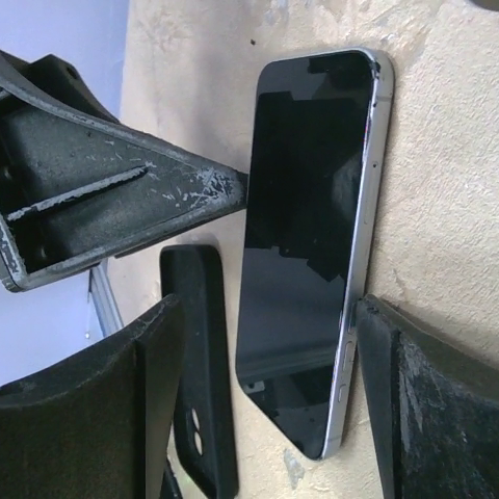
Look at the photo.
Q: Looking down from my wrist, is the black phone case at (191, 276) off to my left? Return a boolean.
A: true
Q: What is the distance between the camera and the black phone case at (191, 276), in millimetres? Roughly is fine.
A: 261 mm
